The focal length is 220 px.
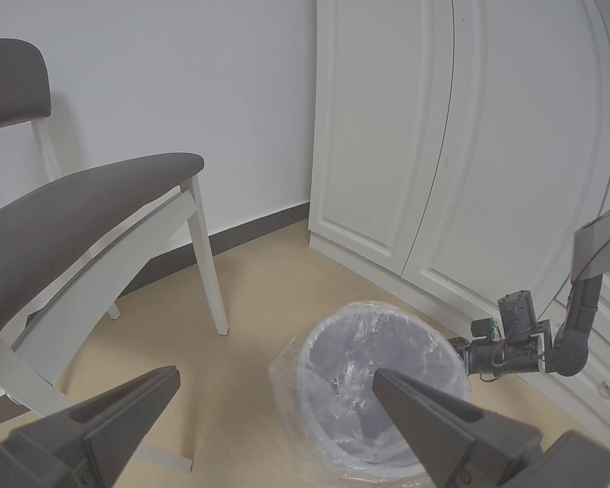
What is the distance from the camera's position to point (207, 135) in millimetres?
617

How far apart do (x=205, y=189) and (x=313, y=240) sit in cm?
46.7

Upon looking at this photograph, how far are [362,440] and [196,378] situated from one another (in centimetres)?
40.3

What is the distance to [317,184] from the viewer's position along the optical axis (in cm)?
76.4

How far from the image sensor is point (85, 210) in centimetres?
10.5

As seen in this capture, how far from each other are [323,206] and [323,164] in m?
0.151

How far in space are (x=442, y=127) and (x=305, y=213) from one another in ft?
2.584

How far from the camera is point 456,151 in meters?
0.433

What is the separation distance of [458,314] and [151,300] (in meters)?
0.952

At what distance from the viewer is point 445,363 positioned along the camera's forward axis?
0.250m

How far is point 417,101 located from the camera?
44.9 cm

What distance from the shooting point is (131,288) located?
22.83 inches

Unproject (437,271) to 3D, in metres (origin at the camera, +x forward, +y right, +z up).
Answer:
(0.556, 0.375, -0.069)

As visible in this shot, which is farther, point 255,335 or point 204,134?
point 204,134

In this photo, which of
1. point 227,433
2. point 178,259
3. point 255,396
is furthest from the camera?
point 178,259

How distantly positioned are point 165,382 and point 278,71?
954 mm

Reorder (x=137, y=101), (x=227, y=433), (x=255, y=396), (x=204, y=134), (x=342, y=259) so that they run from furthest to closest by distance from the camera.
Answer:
(x=342, y=259)
(x=204, y=134)
(x=137, y=101)
(x=255, y=396)
(x=227, y=433)

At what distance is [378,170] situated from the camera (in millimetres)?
593

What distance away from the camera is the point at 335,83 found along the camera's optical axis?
569 millimetres

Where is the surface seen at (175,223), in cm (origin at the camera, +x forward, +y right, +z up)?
(26.3, -17.6, 3.1)

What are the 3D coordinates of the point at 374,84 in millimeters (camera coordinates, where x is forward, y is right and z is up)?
(498, 196, 425)

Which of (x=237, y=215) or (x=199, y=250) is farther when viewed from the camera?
(x=237, y=215)
